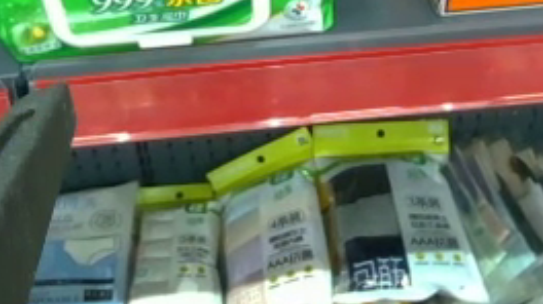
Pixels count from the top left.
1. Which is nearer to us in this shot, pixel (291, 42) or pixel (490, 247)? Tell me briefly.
pixel (291, 42)
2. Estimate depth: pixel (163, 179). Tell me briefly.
Estimated at 0.85 metres.
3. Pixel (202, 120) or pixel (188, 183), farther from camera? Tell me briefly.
Pixel (188, 183), I'd say.
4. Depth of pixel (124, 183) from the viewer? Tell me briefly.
Estimated at 0.84 metres.
